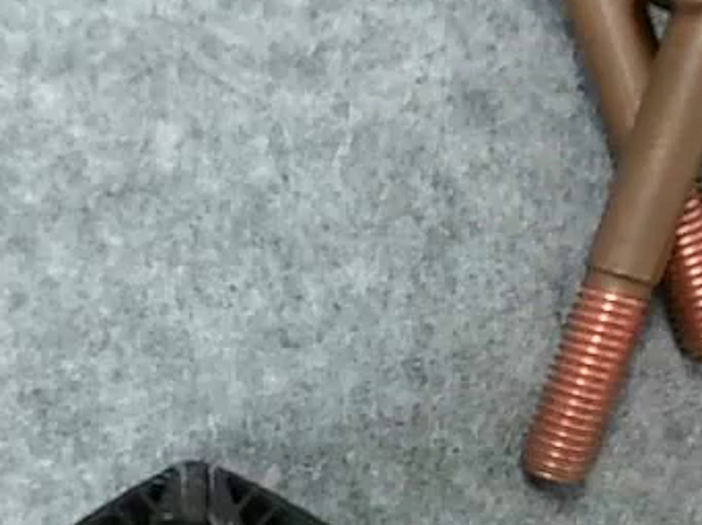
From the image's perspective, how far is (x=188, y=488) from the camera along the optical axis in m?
0.117

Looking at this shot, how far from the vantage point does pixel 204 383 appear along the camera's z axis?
0.420 feet

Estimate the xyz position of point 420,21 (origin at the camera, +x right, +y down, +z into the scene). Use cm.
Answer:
(1.0, -3.4, 13.8)

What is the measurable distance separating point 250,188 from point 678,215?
5.6 cm

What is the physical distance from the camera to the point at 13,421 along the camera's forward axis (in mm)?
124

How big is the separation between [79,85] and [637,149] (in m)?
0.076

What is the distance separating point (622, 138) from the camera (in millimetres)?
134

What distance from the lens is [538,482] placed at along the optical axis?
13.3 centimetres

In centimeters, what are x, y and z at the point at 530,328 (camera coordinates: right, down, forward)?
(2.5, 0.9, 13.5)

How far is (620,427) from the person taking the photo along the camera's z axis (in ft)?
0.444

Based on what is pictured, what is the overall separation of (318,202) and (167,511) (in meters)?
0.048

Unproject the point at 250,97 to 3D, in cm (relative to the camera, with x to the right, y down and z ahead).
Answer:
(-1.4, -2.3, 13.4)

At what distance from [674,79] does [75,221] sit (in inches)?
3.18

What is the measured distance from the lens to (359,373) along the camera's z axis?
0.430ft

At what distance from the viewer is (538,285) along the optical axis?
0.136 metres

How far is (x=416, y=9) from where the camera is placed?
0.138 metres

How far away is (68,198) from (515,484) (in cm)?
7.4

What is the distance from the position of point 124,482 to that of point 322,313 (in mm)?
36
